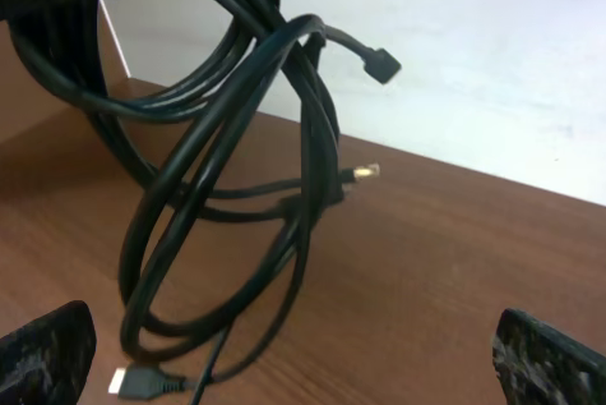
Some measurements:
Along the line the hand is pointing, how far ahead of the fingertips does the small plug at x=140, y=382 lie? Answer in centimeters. 22.5 centimeters
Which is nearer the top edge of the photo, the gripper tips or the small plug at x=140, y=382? the gripper tips
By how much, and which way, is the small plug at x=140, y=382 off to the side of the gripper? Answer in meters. left by 0.163 meters
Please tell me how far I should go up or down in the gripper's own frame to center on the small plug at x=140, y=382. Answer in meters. down by 0.293 meters
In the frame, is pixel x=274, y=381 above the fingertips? no
